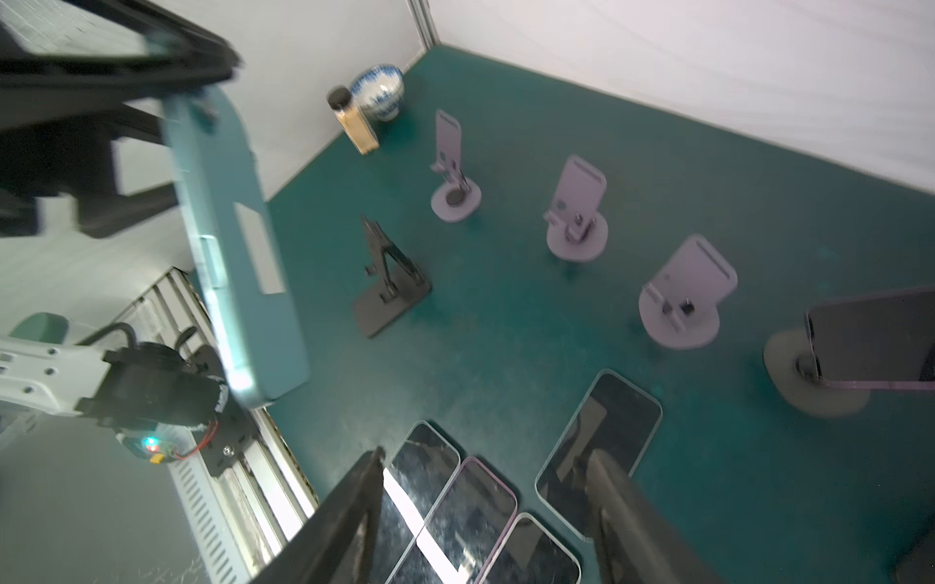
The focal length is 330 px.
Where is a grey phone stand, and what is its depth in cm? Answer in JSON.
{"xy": [456, 199], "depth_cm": 54.8}
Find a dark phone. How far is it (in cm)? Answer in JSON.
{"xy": [871, 335], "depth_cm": 26.7}
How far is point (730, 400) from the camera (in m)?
0.342
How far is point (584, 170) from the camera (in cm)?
37.5
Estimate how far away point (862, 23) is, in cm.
34.0
